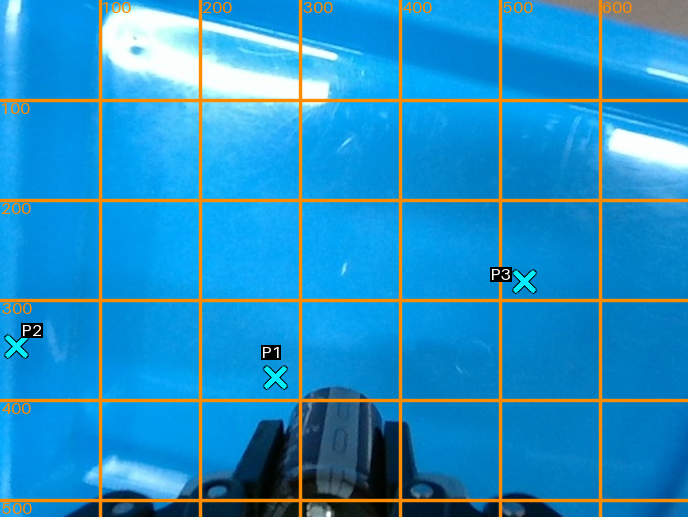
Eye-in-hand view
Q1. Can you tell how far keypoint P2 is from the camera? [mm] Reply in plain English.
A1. Along the camera's viewing axis, keypoint P2 is 209 millimeters out.

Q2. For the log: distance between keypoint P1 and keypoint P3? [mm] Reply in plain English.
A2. Taking depth into account, keypoint P1 and keypoint P3 are 115 millimeters apart.

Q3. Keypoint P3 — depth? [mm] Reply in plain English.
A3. The range from the camera to keypoint P3 is 212 millimeters.

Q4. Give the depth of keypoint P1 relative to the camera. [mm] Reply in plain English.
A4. The depth of keypoint P1 is 231 millimeters.

